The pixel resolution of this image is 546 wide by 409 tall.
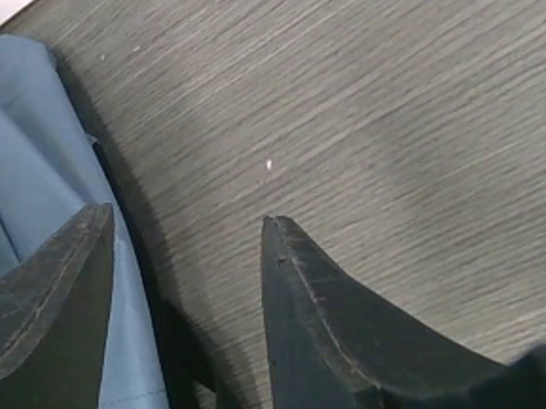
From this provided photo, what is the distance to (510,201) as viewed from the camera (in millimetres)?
255

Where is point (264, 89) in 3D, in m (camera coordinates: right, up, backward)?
(-0.004, 0.047, -0.303)

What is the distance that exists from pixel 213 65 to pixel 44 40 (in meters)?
0.11

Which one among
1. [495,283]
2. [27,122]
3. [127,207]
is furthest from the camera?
[127,207]

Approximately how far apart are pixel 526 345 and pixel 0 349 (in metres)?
0.21

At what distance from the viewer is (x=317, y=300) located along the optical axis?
10.0 centimetres

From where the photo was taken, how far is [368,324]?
9.3cm

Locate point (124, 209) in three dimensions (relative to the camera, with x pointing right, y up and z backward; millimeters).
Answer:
(-68, -2, -337)

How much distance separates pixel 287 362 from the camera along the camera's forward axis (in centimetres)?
10.9

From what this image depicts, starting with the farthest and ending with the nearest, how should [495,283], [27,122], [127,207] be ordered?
[127,207] > [27,122] > [495,283]

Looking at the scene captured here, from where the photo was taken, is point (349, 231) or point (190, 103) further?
point (190, 103)

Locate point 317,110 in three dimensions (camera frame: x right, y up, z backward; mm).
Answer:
(17, 37, -291)

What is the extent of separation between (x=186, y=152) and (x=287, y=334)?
8.73 inches

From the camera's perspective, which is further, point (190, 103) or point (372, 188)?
point (190, 103)

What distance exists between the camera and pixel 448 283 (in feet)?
0.87

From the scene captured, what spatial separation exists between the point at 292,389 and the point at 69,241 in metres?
0.05

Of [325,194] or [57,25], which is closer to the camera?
[325,194]

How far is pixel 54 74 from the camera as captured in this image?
1.055 feet

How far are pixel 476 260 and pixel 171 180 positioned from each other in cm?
13.4

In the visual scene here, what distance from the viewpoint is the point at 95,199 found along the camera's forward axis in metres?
0.29

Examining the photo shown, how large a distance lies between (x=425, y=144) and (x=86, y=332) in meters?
0.18

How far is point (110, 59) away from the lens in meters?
0.34

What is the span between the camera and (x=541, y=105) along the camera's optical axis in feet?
0.82
